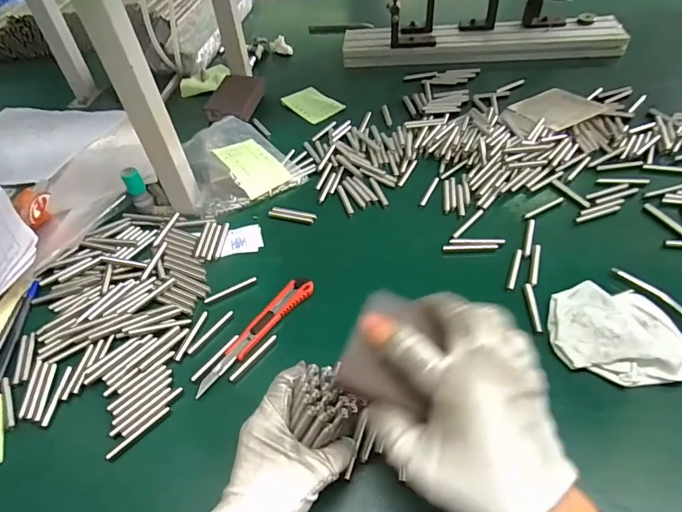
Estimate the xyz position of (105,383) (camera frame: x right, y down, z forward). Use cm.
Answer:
(-22.0, 11.9, 40.5)

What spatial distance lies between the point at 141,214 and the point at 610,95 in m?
0.718

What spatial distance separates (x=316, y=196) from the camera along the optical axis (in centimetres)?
57.8

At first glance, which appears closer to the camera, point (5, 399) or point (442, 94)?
point (5, 399)

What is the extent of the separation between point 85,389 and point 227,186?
0.288 metres

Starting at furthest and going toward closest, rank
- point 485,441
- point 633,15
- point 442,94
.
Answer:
point 633,15 > point 442,94 > point 485,441

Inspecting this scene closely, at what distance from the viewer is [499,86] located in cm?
74.6

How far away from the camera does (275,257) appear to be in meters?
0.508

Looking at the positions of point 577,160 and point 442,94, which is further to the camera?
point 442,94

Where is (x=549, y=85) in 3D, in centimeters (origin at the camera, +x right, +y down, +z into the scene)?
(34.2, -27.9, 73.2)

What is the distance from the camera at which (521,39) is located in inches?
32.40

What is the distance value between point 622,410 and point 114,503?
0.420 meters

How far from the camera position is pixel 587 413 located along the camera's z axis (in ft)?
1.191

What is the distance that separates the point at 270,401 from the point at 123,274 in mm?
286

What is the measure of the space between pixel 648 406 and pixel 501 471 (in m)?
0.231

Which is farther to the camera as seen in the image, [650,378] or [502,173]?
[502,173]

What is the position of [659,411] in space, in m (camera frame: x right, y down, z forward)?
(0.262, 0.128, 0.360)

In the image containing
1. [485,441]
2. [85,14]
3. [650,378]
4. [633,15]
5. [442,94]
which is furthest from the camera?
[633,15]

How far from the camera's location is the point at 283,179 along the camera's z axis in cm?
59.7

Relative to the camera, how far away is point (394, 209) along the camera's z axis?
550 millimetres

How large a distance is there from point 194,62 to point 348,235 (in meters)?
0.563

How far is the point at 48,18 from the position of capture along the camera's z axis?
73.2 centimetres

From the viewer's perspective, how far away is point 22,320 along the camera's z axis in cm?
47.0
